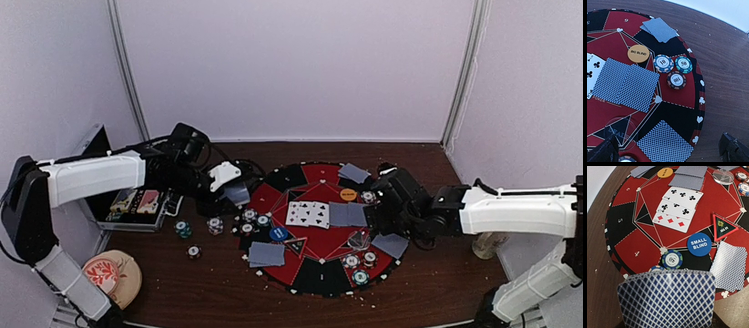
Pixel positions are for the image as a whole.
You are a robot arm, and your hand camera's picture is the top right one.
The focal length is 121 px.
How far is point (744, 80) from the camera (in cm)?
31.2
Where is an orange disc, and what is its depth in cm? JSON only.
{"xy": [638, 53], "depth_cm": 25.7}
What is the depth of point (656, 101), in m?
0.23
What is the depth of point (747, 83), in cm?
31.1
